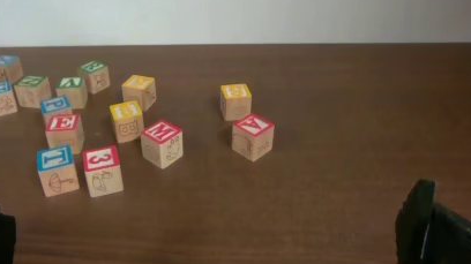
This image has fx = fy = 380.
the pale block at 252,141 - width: 44 millimeters
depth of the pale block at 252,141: 360 millimeters
